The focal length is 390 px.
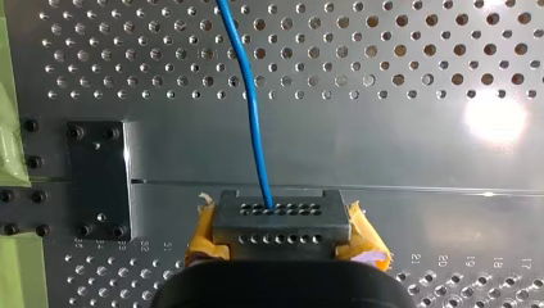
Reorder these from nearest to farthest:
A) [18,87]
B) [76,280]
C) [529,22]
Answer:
[529,22] < [18,87] < [76,280]

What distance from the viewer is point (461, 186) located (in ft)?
0.94

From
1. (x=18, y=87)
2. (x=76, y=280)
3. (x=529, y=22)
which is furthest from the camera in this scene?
(x=76, y=280)

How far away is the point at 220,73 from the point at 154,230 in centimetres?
14.0

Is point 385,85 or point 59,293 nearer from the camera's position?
point 385,85

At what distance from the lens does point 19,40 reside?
1.009ft

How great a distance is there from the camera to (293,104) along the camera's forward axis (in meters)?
0.29

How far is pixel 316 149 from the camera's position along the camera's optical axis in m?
0.29

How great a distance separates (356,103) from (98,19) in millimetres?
206

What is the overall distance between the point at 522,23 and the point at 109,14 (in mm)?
295

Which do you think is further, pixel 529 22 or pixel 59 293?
pixel 59 293

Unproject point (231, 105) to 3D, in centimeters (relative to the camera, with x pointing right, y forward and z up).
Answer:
(-3.2, 29.6, 4.5)

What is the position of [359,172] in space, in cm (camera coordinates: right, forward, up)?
(6.5, 29.3, -0.6)

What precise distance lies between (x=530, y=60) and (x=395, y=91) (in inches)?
3.56

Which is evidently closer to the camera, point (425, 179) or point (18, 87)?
point (425, 179)

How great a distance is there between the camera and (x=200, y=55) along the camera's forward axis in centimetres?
29.2

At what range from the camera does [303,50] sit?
11.08 inches

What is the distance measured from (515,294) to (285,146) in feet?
0.68

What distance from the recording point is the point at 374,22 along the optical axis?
272mm

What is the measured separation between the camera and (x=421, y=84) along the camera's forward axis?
276mm

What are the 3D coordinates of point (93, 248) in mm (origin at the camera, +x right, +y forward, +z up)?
(-155, 333, -72)

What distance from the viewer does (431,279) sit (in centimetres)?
30.0

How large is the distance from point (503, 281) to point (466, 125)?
0.405 feet
